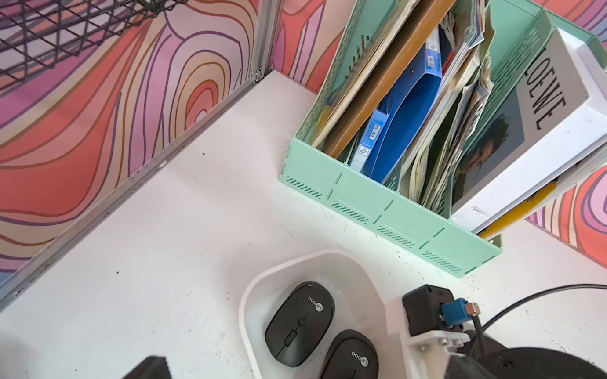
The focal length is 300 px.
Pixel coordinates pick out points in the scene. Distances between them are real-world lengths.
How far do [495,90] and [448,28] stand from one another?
141 millimetres

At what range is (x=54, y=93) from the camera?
0.974 ft

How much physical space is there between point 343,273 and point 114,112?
0.350 m

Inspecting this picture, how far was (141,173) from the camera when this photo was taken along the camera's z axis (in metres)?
0.464

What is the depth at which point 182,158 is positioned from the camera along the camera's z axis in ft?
1.456

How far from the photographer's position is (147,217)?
1.237 feet

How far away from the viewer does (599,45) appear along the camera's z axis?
15.83 inches

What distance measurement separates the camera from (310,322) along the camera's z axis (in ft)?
1.066

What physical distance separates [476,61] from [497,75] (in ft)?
0.626

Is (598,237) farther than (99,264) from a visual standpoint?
Yes

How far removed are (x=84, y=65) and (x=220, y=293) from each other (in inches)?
10.63

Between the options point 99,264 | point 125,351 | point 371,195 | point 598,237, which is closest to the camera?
point 125,351

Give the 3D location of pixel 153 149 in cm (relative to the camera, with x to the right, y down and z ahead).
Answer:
(-24.2, -5.8, 48.0)

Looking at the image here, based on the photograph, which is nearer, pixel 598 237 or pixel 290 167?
pixel 290 167

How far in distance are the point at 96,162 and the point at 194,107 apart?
193 millimetres

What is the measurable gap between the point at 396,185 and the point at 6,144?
0.435 metres

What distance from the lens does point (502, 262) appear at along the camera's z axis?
0.507 m

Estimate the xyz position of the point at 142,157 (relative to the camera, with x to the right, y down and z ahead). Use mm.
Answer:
(-250, -46, 461)

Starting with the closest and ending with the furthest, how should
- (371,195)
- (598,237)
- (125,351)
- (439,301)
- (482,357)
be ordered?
(482,357), (439,301), (125,351), (371,195), (598,237)

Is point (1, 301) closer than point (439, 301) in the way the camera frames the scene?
No

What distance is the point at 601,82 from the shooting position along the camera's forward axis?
0.310 metres

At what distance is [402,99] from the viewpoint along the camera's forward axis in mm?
340

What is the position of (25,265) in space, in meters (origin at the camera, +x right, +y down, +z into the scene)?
(-0.330, 0.085, 0.346)
